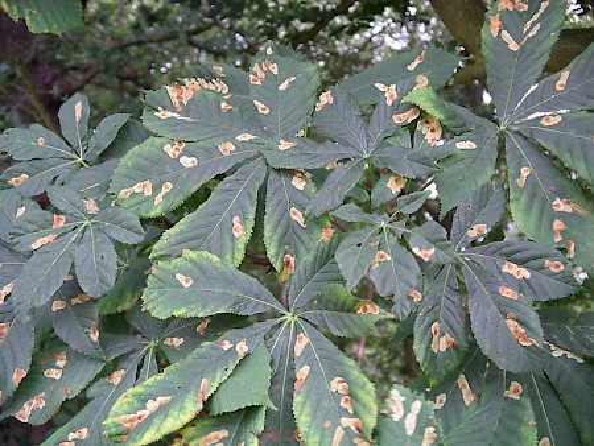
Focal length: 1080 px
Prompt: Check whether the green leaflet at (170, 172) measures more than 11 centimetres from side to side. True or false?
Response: false

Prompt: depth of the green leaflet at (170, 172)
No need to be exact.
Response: ~117 centimetres

